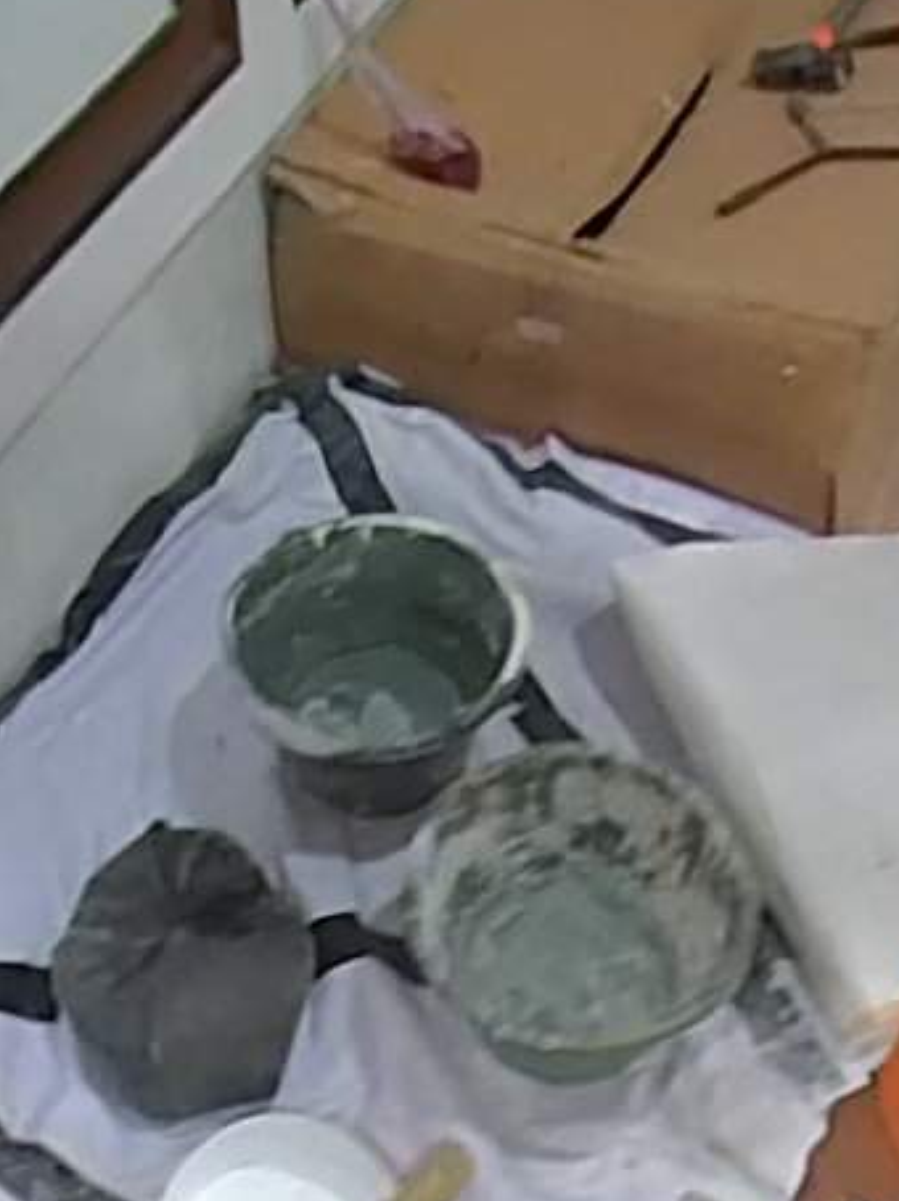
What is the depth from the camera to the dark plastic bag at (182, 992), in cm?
127.4
